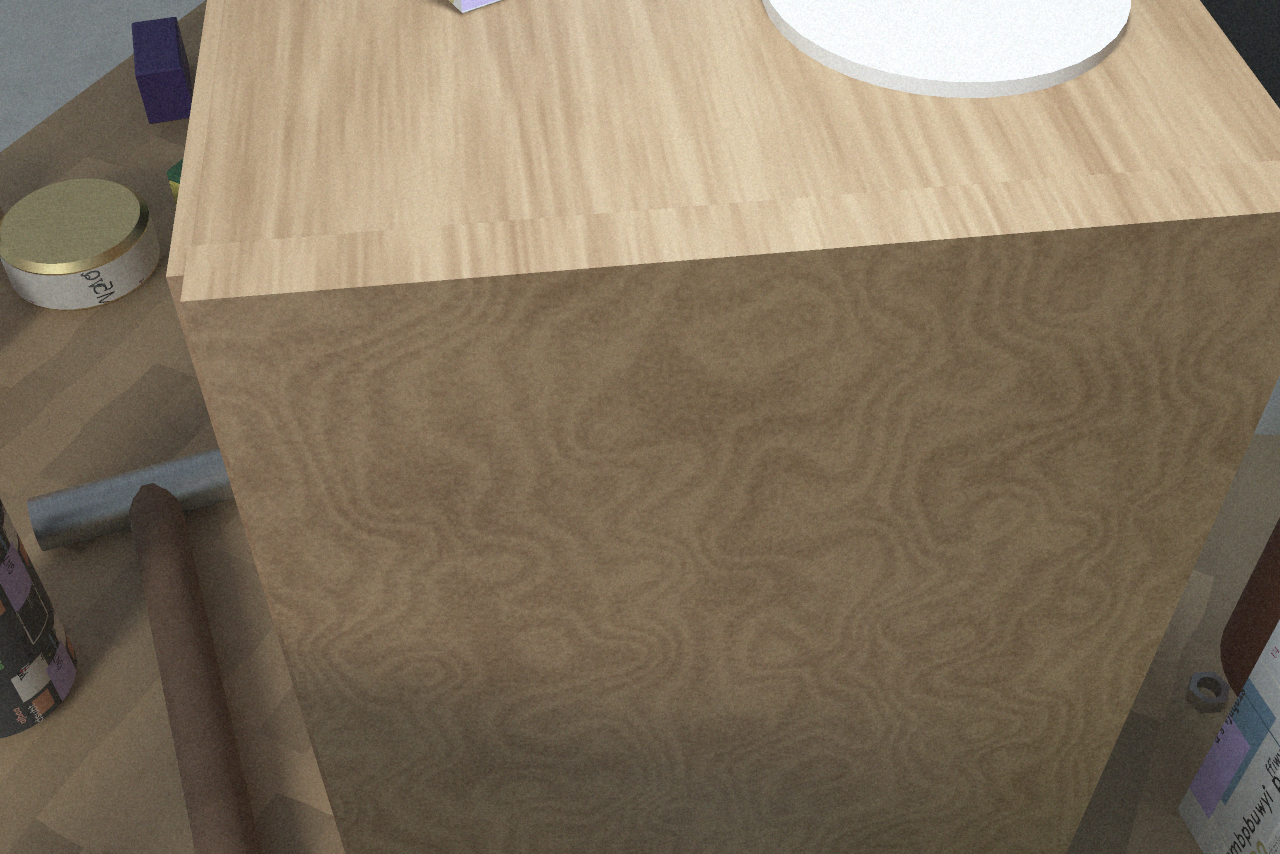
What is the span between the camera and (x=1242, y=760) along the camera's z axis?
55.8 centimetres

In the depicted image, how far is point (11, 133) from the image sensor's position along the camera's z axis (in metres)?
2.27

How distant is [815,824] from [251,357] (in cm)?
25.1

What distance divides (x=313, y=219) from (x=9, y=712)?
42.5 centimetres

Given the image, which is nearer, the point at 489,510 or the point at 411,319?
the point at 411,319

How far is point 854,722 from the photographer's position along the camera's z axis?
0.41 meters

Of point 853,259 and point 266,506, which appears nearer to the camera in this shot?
point 853,259

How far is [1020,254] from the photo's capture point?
28.8 centimetres

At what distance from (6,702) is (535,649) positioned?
1.168 ft

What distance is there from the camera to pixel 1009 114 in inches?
12.29

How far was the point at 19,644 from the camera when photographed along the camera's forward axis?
0.61m

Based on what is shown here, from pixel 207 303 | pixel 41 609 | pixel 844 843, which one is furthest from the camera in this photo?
pixel 41 609

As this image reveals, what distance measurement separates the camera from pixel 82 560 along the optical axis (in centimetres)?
70.7

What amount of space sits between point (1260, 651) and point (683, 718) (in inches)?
13.60

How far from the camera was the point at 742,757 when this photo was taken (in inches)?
16.36

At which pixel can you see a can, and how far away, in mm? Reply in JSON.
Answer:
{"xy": [78, 244], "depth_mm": 816}

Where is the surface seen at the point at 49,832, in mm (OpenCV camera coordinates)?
(-246, 169, 609)

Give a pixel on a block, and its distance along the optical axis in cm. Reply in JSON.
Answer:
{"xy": [162, 70], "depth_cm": 92.9}

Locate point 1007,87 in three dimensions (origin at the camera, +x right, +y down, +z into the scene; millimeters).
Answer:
(79, -73, 315)
